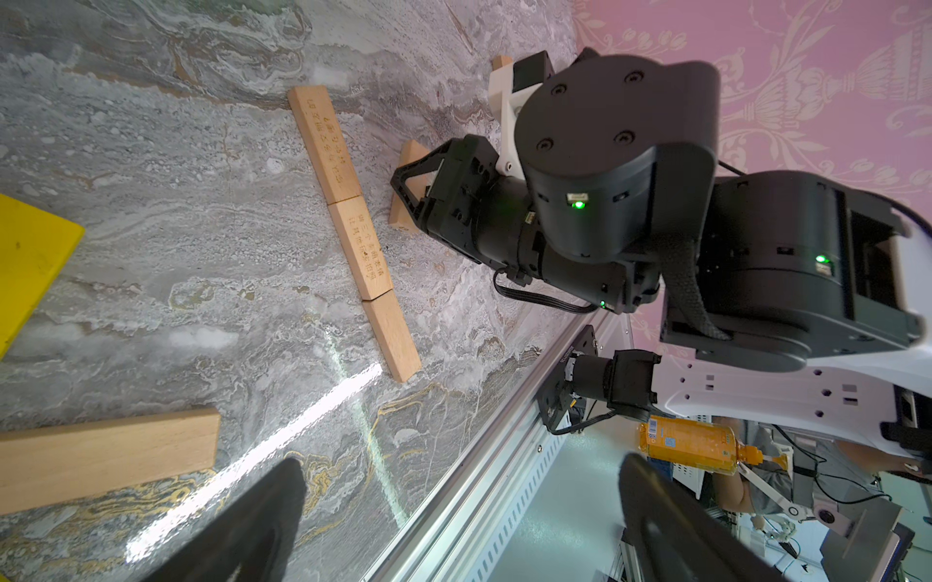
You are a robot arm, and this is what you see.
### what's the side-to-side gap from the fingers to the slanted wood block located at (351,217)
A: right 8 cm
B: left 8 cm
B

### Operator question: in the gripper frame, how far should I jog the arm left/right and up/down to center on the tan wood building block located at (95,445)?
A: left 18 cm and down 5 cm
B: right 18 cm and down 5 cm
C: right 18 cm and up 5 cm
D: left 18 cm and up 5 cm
A

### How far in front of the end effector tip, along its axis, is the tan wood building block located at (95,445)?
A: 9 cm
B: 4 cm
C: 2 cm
B

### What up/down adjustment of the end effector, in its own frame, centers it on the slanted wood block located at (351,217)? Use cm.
up 2 cm

